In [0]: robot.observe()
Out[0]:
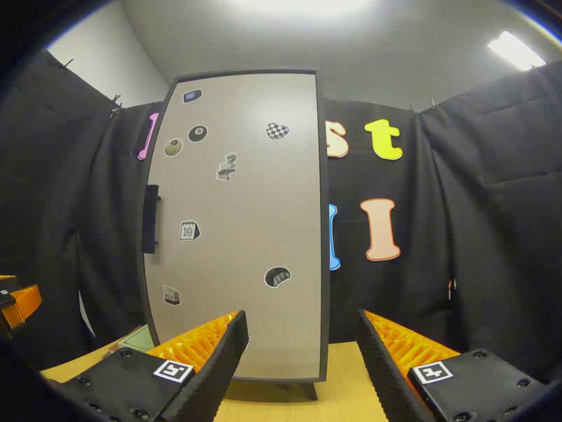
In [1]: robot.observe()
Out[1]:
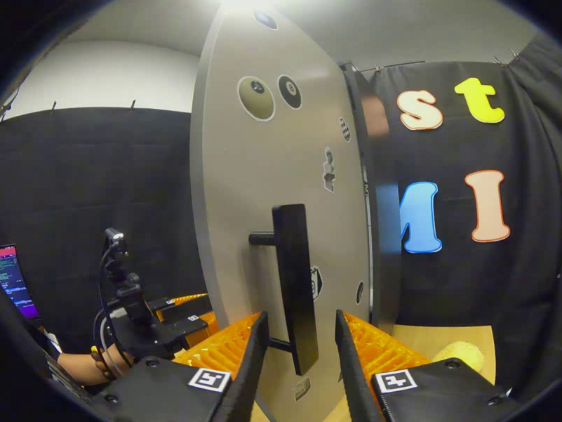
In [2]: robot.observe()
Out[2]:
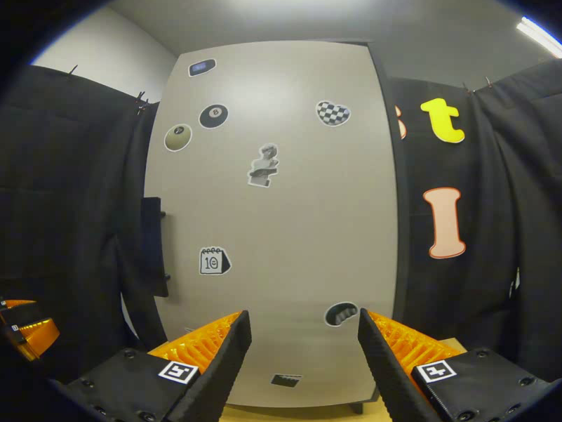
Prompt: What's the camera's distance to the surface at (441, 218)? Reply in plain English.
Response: From the viewpoint of this photo, the surface at (441, 218) is 0.650m away.

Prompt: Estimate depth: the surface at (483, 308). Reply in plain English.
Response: From the lens, the surface at (483, 308) is about 0.513m away.

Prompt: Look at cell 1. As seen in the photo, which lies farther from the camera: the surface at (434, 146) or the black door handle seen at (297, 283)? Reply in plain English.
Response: When the surface at (434, 146) and the black door handle seen at (297, 283) are compared by camera distance, the farther is the surface at (434, 146).

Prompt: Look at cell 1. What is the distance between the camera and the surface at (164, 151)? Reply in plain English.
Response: Looking through the camera, the surface at (164, 151) is about 1.148m away.

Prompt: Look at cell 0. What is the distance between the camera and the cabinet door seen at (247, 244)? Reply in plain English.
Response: The cabinet door seen at (247, 244) has a depth from the camera of 0.390m.

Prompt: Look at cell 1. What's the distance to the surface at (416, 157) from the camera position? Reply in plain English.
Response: The estimated depth of the surface at (416, 157) from the camera is 0.720m.

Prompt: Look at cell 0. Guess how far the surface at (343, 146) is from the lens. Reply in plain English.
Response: The camera's distance to the surface at (343, 146) comes out to 1.032m.

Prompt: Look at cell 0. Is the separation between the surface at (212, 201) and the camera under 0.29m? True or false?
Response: False

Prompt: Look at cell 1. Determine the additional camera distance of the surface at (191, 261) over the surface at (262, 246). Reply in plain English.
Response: The surface at (191, 261) is farther from the camera than the surface at (262, 246) by 0.901m.

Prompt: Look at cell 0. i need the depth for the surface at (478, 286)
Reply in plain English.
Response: Along the camera's viewing axis, the surface at (478, 286) is 0.519m out.

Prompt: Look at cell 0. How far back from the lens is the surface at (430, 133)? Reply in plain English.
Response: From the lens, the surface at (430, 133) is about 0.844m away.

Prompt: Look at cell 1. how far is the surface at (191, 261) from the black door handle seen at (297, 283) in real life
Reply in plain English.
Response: The direct distance between the black door handle seen at (297, 283) and the surface at (191, 261) works out to 1.064m.

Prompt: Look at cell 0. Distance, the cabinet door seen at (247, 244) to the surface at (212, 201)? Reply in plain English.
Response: Between the cabinet door seen at (247, 244) and the surface at (212, 201), the distance is 0.111m.

